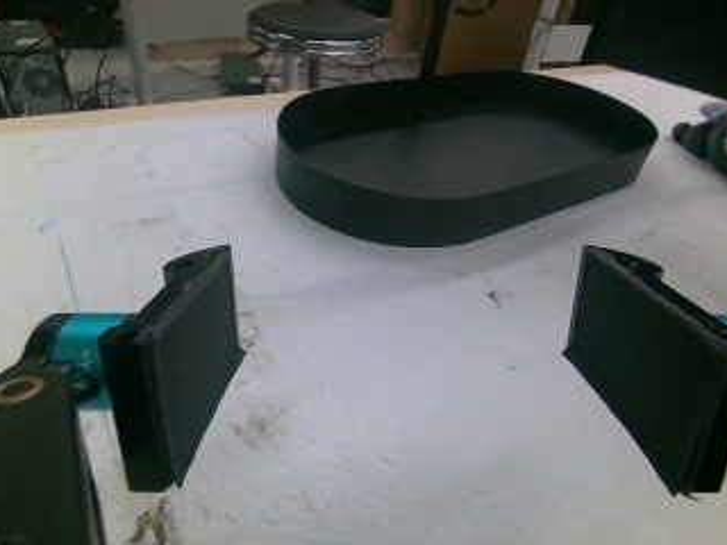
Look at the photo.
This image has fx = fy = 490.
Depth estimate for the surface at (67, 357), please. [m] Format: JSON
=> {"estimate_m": 0.073}
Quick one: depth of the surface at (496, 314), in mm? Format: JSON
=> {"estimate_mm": 223}
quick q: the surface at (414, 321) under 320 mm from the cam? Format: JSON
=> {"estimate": true}
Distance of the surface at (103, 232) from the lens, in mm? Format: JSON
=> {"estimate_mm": 235}
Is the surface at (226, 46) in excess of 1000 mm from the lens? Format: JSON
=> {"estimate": true}
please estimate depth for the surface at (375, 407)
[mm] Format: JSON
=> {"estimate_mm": 175}
